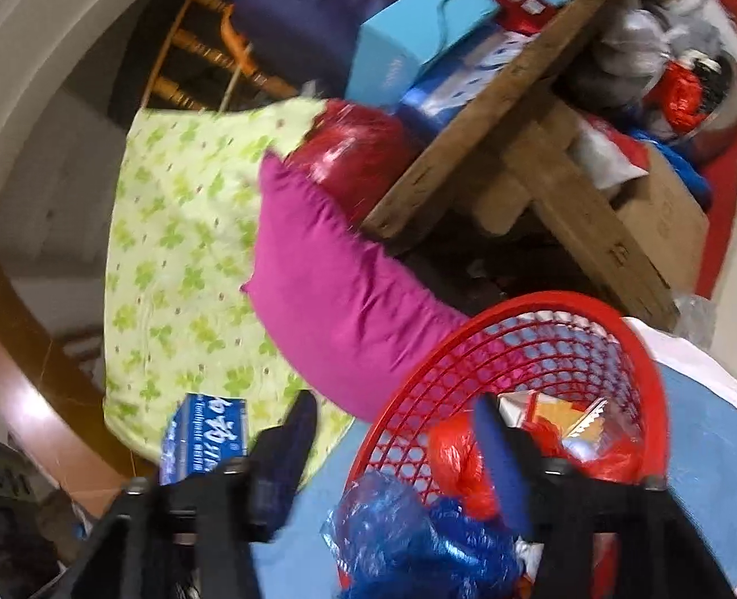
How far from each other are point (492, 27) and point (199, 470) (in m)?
0.71

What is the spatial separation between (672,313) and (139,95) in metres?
3.52

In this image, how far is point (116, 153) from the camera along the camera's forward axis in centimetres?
235.7

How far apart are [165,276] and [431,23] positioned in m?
1.17

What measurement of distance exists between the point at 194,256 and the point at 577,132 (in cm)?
118.9

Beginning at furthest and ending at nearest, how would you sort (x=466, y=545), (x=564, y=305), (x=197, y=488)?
(x=564, y=305) → (x=466, y=545) → (x=197, y=488)

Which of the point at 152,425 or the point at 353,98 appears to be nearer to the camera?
the point at 353,98

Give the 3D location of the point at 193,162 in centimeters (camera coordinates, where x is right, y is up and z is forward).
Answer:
(-55.0, 42.3, 93.3)

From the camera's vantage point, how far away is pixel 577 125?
45.5 cm

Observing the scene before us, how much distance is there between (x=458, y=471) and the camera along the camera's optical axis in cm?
14.4

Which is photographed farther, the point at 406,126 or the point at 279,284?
the point at 406,126

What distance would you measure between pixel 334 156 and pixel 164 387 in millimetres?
1144

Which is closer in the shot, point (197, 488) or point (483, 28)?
point (197, 488)

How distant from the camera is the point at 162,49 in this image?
1.13 m

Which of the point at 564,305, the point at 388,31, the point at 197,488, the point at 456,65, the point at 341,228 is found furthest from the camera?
the point at 456,65

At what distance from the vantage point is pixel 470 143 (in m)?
0.39

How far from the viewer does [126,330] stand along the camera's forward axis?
114.5 centimetres

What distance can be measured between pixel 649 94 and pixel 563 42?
0.56m

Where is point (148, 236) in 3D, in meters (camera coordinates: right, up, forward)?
(-0.847, 0.243, 1.139)

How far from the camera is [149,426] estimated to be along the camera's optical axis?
1.11m

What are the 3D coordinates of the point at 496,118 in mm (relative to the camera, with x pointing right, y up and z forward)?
(161, 235, 387)

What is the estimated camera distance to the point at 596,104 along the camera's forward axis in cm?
73.7

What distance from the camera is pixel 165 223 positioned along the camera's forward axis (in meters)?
1.14
